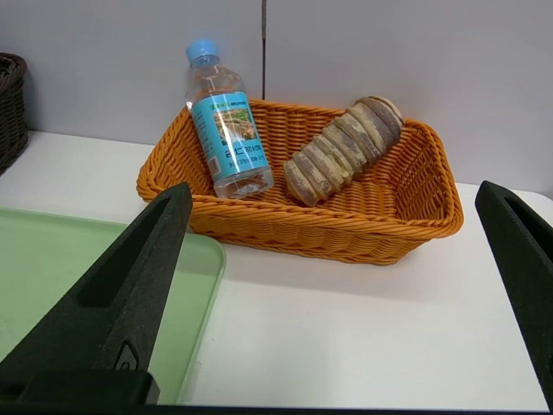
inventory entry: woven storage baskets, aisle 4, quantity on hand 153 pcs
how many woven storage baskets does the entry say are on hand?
the entry lists 153 pcs on hand.
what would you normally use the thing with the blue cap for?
it's normally used for holding something to drink, like water.
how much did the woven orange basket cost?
i can't tell its price from the photo.
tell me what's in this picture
an orange woven basket on a white table holds a clear plastic bottle and a ridged, bread-like item, with a green tray to the left, part of a dark basket at the edge and black gripper fingers in front.
Depth to the spot at pixel <246, 227>, please.
About 357 mm.
